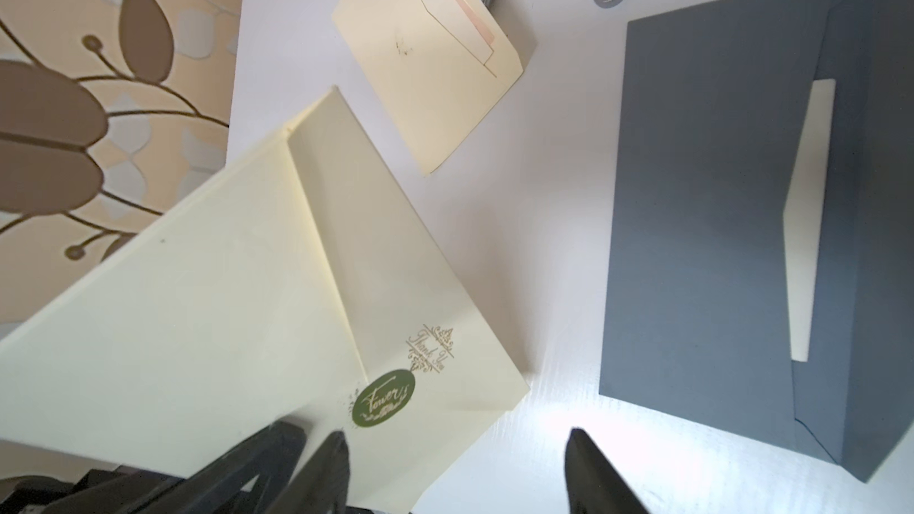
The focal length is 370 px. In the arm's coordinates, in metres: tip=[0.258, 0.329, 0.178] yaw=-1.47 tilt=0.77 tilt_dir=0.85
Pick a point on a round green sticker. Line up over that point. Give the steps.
Round green sticker: pixel (385, 397)
Spot straight below the gripper: (605, 345)
Error right in the picture ~ -0.068 m
Error up in the picture ~ -0.010 m
Picture right, in the arm's axes = (cos(yaw), sin(yaw)) = (cos(-1.47), sin(-1.47)) = (0.101, -0.995)
Picture up, in the arm's axes = (-sin(yaw), cos(yaw)) = (0.995, 0.101)
Move = error right * picture right + error up * picture up = -0.068 * (0.101, -0.995) + (-0.010) * (0.995, 0.101) = (-0.017, 0.067) m
Goal = tip + move = (0.258, 0.329) + (-0.017, 0.067) = (0.241, 0.396) m
Distance to move = sqrt((-0.017)**2 + 0.067**2) = 0.069 m
Lined up already (within 0.02 m)? 0.069 >= 0.02, so no
